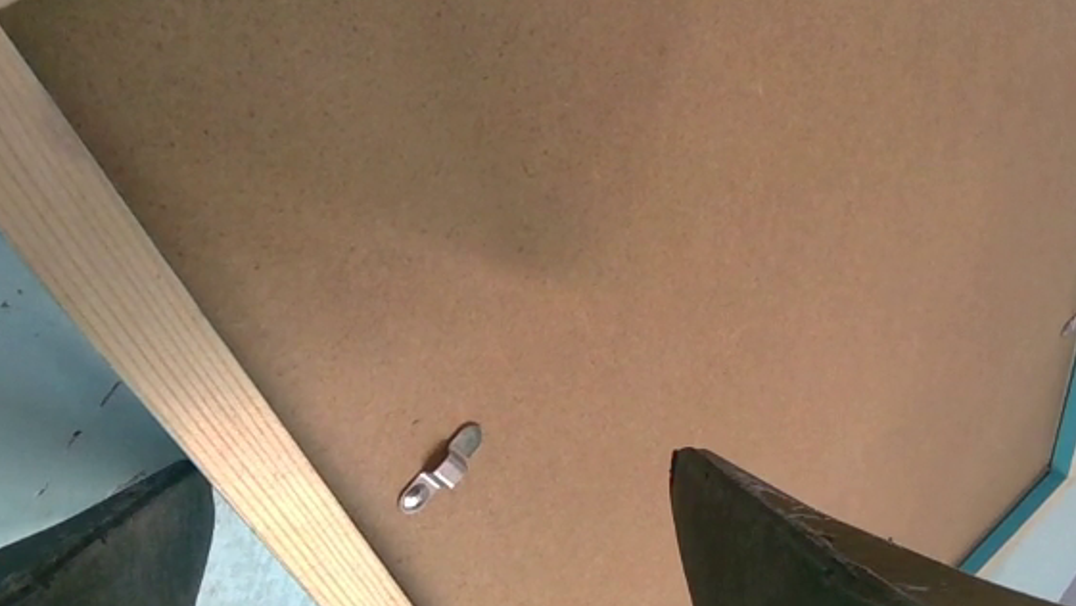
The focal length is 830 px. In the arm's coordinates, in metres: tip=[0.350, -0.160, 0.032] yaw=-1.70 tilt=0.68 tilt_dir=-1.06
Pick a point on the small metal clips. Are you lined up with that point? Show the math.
Small metal clips: at (445, 470)
Where the gripper would land, going straight down: (375, 418)
Gap right in the image ≈ 0.016 m
Gap up in the image ≈ -0.018 m
Image right, in the arm's axes = (cos(yaw), sin(yaw)) = (cos(-1.70), sin(-1.70)) = (-0.129, -0.992)
Image up, in the arm's axes = (-sin(yaw), cos(yaw)) = (0.992, -0.129)
Move = gap right × image right + gap up × image up = 0.016 × (-0.129, -0.992) + (-0.018) × (0.992, -0.129) = (-0.020, -0.014) m
Target = tip + move = (0.350, -0.160) + (-0.020, -0.014) = (0.330, -0.174) m
Length of the move = √((-0.020)² + (-0.014)²) = 0.024 m
Lined up (within 0.02 m)? 0.024 ≥ 0.02, so no
